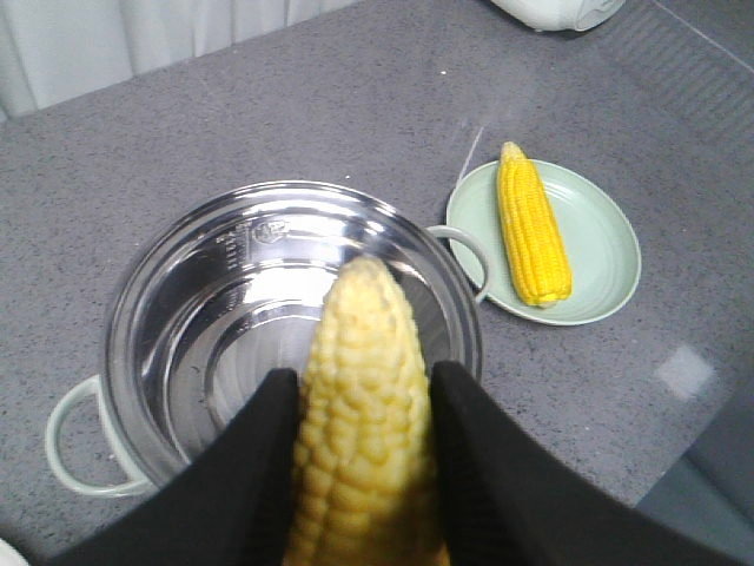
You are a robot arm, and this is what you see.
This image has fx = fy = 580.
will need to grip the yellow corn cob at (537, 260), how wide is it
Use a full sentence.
The physical width of the yellow corn cob at (537, 260) comes out to 2.0 in.
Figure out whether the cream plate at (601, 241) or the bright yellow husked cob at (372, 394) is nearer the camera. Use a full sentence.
Comparing the bright yellow husked cob at (372, 394) with the cream plate at (601, 241), the nearer to the camera is the bright yellow husked cob.
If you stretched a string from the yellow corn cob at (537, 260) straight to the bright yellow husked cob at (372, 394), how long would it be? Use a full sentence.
The distance of the yellow corn cob at (537, 260) from the bright yellow husked cob at (372, 394) is about 18.5 in.
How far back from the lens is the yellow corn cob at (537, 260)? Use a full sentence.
The depth of the yellow corn cob at (537, 260) is 21.3 in.
